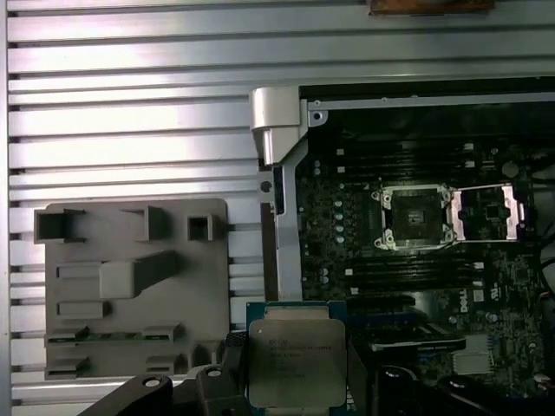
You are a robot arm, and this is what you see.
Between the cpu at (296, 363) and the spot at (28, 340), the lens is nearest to the cpu at (296, 363).
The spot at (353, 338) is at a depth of 14.5 cm.
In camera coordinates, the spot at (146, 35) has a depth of 42.7 cm.
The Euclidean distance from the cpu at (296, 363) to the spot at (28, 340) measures 41.4 cm.
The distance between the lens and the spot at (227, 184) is 42.1 cm.
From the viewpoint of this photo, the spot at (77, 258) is 40.9 cm away.
